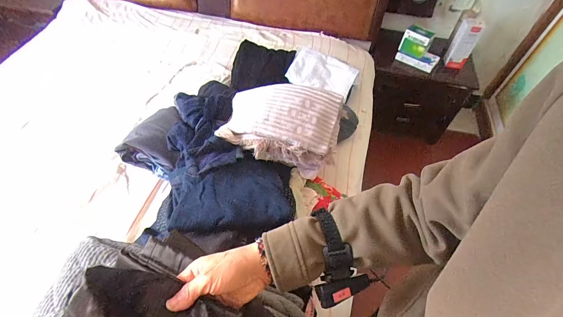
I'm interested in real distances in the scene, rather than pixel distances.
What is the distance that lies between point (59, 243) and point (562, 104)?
3.731 feet

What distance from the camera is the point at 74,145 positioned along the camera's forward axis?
1.06m

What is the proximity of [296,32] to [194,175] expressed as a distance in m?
1.09

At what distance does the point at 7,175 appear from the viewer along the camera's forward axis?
1.04 m

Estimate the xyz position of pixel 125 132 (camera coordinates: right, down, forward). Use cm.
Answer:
(-60.4, -10.2, 111.5)

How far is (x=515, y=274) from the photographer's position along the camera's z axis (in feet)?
0.65

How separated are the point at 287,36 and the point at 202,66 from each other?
1.532ft

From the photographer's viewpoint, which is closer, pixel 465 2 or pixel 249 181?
pixel 249 181

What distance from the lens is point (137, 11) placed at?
63.57 inches

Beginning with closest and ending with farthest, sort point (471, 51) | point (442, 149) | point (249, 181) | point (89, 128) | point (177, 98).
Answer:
point (249, 181) < point (177, 98) < point (89, 128) < point (471, 51) < point (442, 149)

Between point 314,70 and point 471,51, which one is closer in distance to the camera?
point 314,70

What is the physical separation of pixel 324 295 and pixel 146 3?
1.96m

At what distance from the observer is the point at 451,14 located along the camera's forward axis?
156.8cm

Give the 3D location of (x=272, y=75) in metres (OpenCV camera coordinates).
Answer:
(-0.041, -0.383, 1.326)

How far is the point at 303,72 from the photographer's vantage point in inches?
46.51

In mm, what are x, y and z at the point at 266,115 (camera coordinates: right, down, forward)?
(-46, -131, 865)

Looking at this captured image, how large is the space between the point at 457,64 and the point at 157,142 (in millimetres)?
1467

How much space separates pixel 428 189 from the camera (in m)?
0.32

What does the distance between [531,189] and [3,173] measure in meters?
1.47

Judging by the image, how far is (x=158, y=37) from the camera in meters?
1.53

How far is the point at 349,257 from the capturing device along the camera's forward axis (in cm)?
36.4

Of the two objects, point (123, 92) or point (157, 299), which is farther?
point (123, 92)

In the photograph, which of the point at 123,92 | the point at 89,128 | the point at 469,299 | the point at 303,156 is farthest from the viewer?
the point at 123,92
